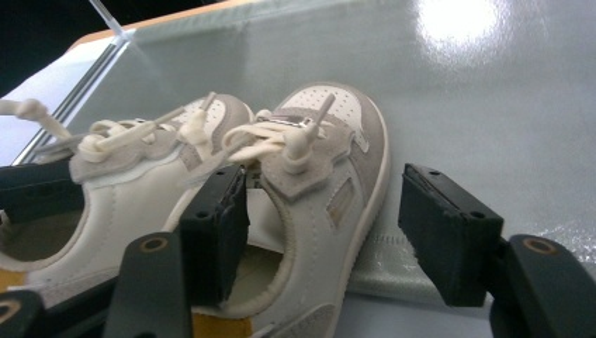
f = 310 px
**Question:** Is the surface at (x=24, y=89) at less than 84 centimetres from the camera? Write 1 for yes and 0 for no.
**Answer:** 1

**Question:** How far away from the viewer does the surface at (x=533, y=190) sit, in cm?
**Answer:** 14.0 centimetres

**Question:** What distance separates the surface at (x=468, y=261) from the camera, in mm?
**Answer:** 69 millimetres

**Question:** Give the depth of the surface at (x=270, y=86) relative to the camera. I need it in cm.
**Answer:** 23.9 centimetres

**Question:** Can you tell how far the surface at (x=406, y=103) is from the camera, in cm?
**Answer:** 18.9 centimetres

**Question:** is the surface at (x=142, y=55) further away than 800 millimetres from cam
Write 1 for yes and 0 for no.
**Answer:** 0

